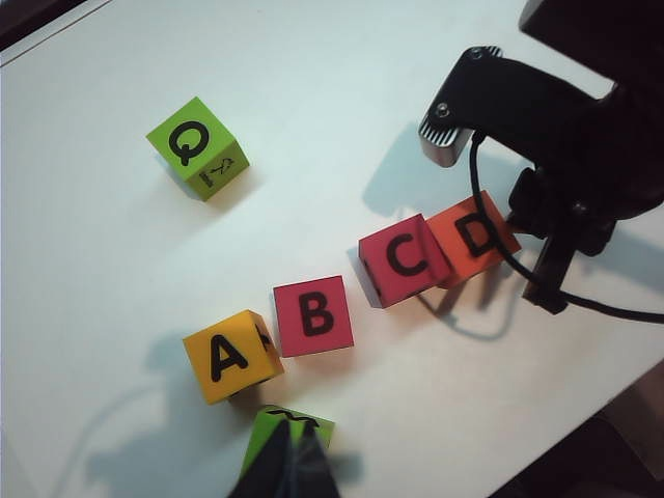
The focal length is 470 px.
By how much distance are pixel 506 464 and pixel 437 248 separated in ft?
0.56

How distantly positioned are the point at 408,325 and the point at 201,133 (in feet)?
0.73

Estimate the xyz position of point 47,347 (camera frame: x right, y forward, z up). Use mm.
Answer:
(-240, 388, -79)

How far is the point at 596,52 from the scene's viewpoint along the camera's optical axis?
17.0 cm

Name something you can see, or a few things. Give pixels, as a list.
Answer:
- lime cube [271, 427]

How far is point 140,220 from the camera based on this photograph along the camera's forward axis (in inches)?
16.08

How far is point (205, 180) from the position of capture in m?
0.38

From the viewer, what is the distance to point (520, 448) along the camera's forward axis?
1.167ft

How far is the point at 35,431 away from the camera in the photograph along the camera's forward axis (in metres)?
0.37

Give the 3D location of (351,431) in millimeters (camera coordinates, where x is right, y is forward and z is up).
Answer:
(8, 363, -139)

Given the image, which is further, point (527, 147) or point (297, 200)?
point (297, 200)

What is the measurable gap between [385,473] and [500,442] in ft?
0.29

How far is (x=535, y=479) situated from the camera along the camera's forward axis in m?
0.93

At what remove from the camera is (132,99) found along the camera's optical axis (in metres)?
0.43

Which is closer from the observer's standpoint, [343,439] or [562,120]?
[562,120]

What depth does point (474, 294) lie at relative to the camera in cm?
38.2

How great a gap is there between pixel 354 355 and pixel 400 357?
3.7 cm

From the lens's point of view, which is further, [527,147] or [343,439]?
[343,439]
